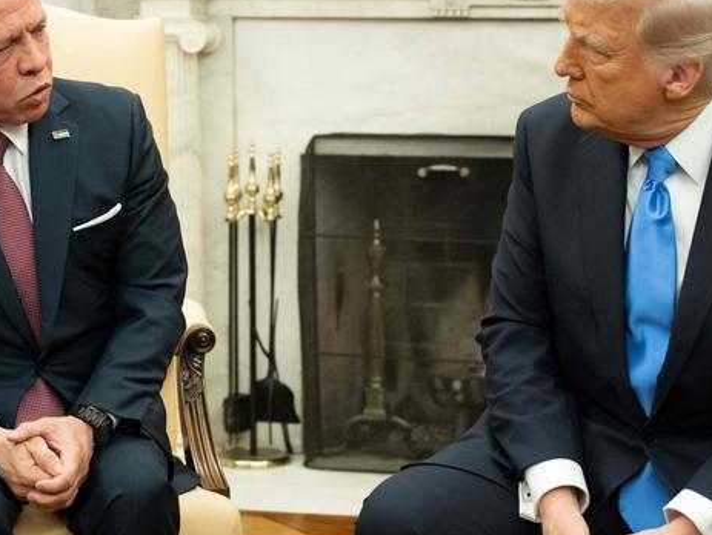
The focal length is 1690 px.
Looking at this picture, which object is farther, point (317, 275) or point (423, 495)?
point (317, 275)

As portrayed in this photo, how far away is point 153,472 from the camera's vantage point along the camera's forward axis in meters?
2.40

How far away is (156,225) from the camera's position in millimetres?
2612

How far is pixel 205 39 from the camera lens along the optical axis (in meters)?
4.36

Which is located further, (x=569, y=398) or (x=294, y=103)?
(x=294, y=103)

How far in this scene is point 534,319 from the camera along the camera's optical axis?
2.39m

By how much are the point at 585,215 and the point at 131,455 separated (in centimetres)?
74

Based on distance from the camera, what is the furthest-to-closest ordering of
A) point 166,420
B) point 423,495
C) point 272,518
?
point 272,518 → point 166,420 → point 423,495

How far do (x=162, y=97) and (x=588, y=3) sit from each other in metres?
1.03

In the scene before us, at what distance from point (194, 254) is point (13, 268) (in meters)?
1.91

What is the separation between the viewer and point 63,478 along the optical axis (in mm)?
2327

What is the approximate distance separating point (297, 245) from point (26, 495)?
2.17 metres

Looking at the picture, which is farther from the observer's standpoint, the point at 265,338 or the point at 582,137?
the point at 265,338

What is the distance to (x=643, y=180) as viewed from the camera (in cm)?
232

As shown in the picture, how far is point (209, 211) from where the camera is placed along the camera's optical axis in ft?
14.9

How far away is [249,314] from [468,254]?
0.61 m

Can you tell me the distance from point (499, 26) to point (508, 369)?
215 cm

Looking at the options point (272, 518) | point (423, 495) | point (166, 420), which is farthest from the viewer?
point (272, 518)

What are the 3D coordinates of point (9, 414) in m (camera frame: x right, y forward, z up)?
(-0.52, 2.51, -0.22)

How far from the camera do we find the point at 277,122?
449 centimetres

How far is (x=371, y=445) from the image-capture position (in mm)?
4443

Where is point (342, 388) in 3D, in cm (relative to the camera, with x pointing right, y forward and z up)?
(-4, 448, -32)

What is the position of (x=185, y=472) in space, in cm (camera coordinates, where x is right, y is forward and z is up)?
(-26, 257, -31)
